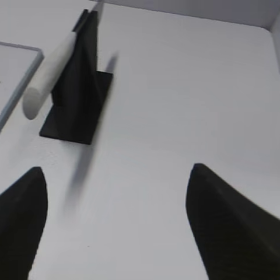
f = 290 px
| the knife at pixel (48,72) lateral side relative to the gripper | left |
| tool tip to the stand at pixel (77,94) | 0.30 m |
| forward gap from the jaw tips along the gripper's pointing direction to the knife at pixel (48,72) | 0.20 m |
